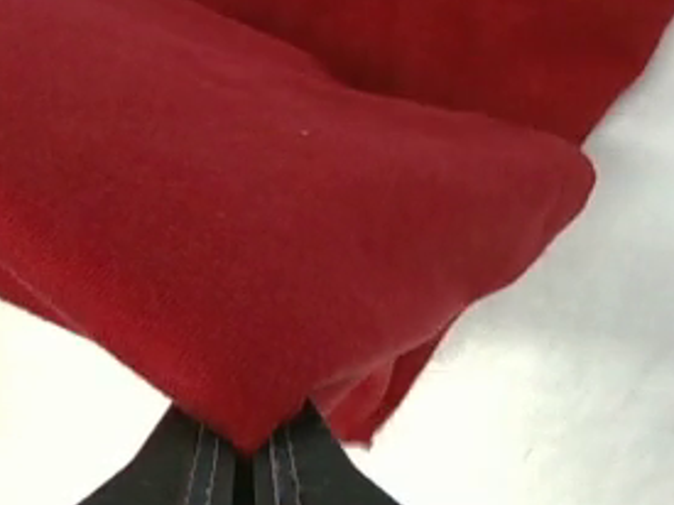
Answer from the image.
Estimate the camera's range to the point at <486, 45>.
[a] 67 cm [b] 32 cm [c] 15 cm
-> [b]
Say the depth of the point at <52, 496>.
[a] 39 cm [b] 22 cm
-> [a]
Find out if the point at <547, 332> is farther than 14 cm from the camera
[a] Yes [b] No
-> [a]
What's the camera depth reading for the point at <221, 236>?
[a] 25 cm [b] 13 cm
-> [b]
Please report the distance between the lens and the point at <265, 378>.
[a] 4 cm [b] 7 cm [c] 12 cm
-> [c]
